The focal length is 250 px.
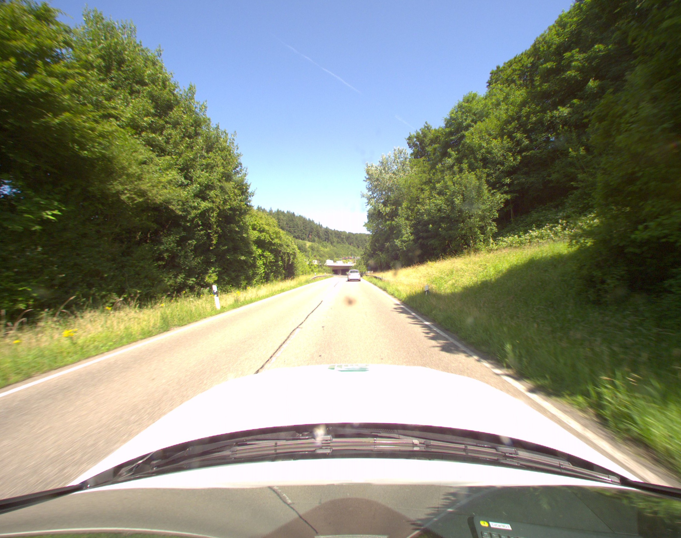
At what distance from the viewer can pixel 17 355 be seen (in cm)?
388

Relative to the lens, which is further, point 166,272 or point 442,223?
point 442,223

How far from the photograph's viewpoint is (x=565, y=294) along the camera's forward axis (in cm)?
694

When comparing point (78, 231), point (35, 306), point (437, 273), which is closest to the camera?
point (35, 306)

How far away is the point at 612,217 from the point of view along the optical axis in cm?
661

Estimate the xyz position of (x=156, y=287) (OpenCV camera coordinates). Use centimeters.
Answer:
(-730, 76, 983)

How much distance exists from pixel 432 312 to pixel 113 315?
935cm

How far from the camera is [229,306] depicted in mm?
10514

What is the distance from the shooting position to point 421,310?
28.7ft

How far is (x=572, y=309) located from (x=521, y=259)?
607cm

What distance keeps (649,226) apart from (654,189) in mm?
917

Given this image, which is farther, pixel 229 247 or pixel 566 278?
pixel 229 247

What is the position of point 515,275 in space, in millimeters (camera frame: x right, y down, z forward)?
(6014, 289, 8988)

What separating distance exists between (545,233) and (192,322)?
22.8 metres

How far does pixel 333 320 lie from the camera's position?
305 inches

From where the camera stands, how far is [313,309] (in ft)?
32.5

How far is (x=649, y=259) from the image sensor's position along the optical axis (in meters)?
5.79

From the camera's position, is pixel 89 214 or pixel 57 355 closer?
pixel 57 355

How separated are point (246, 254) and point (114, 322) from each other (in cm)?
1148

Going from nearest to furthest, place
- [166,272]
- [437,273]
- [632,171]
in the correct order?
[632,171] → [166,272] → [437,273]

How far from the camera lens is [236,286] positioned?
16346 mm

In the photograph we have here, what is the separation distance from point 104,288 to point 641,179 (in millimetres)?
13930

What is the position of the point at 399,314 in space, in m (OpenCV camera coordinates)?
(1.82, 1.56, 8.58)
